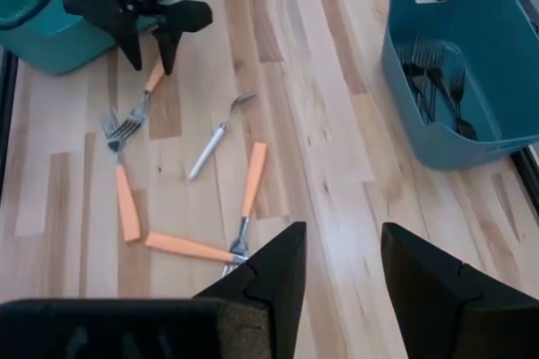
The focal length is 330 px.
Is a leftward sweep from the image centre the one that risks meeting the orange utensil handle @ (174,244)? yes
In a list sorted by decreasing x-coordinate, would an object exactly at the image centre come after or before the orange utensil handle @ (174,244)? before
